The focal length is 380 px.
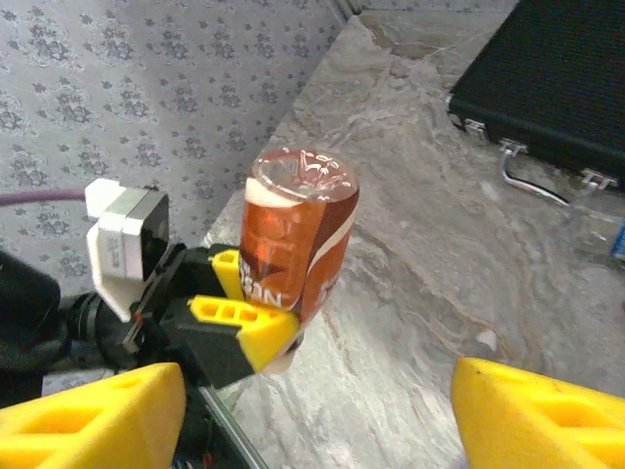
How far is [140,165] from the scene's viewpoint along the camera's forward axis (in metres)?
0.658

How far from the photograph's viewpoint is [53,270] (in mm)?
635

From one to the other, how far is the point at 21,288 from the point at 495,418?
0.832 ft

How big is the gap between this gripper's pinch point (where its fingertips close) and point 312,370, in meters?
0.440

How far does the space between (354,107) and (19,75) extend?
0.488m

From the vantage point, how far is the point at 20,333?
0.223 meters

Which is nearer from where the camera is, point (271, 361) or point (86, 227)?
point (271, 361)

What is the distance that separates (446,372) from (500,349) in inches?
2.44

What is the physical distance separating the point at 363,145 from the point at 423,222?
0.178m

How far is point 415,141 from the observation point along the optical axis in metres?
0.557

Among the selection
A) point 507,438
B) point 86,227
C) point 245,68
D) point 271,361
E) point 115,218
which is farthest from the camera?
point 245,68

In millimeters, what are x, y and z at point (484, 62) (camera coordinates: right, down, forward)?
(210, -213, 465)

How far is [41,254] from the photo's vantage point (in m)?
0.614

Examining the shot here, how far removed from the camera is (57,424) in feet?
0.230

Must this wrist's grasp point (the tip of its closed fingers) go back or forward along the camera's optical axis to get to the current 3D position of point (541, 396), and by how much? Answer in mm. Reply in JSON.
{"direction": "back", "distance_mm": 23}

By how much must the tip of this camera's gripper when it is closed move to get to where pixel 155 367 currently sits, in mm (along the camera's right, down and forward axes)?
(-37, -5, -8)

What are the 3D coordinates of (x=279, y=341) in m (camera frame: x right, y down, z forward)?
(-0.020, 0.062, 0.223)

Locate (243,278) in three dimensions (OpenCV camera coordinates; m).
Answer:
(-0.040, 0.025, 0.217)

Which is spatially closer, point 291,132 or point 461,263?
point 461,263

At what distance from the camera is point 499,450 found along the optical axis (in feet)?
0.235

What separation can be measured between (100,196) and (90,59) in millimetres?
460

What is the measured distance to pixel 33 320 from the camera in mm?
227

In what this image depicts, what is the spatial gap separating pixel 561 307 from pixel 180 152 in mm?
626

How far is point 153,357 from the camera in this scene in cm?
22.6

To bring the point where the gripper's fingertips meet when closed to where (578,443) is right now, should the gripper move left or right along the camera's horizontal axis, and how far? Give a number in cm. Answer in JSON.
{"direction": "right", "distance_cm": 3.8}

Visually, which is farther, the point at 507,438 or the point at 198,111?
the point at 198,111

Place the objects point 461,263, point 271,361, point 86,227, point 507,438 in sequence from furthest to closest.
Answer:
point 86,227, point 461,263, point 271,361, point 507,438
